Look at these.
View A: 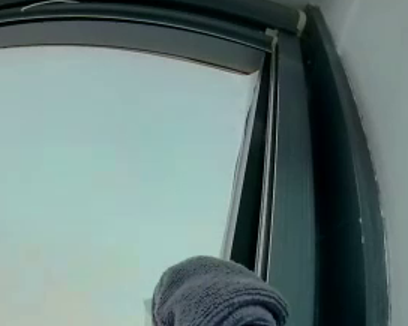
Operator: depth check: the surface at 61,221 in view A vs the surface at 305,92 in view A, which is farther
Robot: the surface at 61,221 in view A
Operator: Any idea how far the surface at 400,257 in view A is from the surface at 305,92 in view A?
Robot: The distance is about 18.2 cm.
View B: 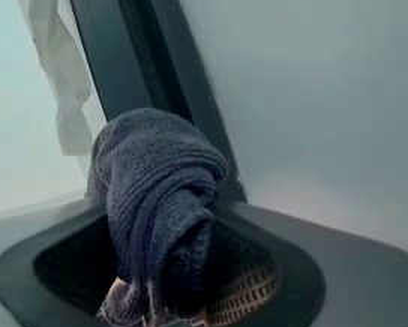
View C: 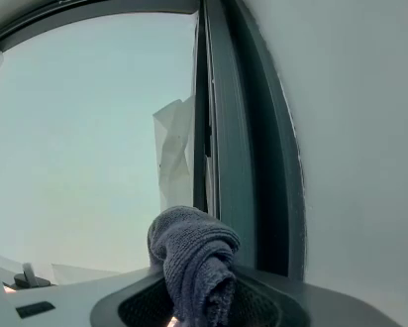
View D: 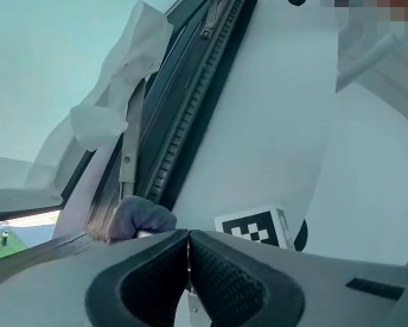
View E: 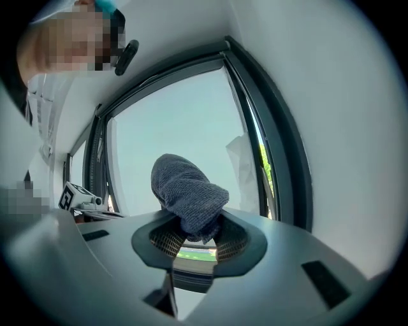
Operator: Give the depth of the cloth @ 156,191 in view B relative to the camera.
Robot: That's 8.9 cm.
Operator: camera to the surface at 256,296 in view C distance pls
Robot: It's 5.6 cm away.
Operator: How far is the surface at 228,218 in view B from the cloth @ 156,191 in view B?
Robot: It's about 3.0 cm.
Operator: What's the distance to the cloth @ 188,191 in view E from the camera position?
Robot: About 7.5 cm.
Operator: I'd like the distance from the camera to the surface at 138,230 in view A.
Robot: 26.6 cm from the camera.
